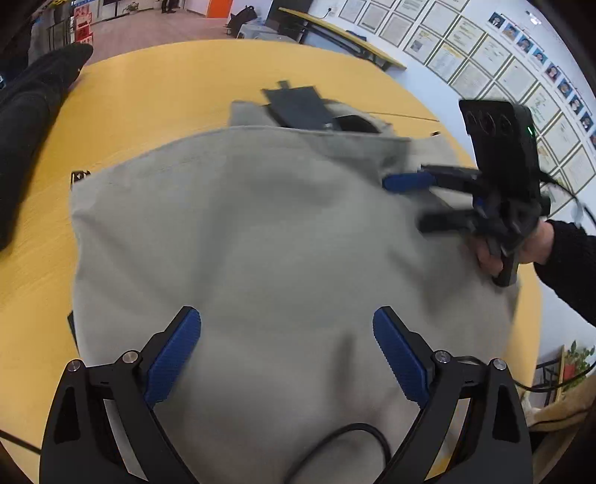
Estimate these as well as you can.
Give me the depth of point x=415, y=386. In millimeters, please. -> 63 mm
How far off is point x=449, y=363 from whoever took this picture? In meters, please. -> 0.060 m
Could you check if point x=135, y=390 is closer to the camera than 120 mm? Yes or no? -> Yes
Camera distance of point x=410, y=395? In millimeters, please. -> 64 mm
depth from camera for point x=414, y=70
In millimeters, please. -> 1217 mm
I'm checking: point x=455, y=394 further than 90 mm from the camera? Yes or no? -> No
